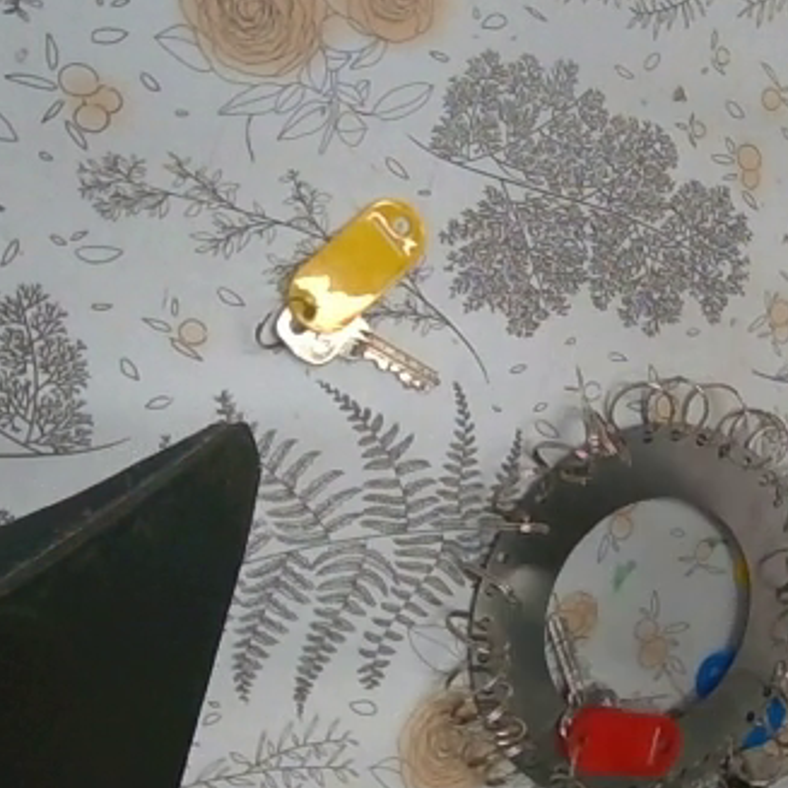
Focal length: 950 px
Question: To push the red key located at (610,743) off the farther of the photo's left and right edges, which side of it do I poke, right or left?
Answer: Right.

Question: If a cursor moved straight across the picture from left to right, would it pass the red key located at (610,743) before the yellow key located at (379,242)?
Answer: No.

